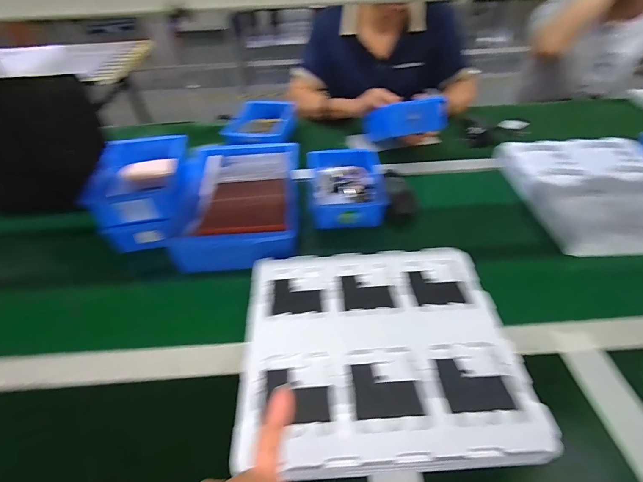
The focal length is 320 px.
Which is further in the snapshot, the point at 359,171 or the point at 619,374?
the point at 359,171

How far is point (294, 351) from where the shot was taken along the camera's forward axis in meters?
0.391

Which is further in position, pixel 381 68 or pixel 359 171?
pixel 381 68

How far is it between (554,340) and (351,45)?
0.883 m

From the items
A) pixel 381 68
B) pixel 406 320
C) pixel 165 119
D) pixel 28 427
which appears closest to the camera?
pixel 406 320

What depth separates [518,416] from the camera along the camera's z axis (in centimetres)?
32.8

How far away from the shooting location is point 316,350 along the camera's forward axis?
392 mm

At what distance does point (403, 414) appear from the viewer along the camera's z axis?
1.102ft

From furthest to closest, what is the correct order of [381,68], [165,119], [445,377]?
[165,119] → [381,68] → [445,377]

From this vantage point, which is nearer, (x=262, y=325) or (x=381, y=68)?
(x=262, y=325)

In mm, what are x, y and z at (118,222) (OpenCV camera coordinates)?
(-341, -31, 538)

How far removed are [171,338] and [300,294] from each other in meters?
0.359

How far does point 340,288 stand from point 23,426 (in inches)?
29.50

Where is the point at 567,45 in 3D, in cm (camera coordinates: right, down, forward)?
(73.6, -58.7, 98.1)

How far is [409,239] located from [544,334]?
314mm

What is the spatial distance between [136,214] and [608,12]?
135.0cm

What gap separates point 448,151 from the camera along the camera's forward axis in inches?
33.41

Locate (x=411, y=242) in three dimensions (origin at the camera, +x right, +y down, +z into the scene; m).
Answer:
(0.195, 0.005, 0.695)

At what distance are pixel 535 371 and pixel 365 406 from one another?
23.7 centimetres

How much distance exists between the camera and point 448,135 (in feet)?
2.803

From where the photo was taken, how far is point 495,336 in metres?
0.395

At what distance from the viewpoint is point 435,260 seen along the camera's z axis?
0.493 m

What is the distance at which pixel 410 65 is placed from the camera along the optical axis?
0.932 m
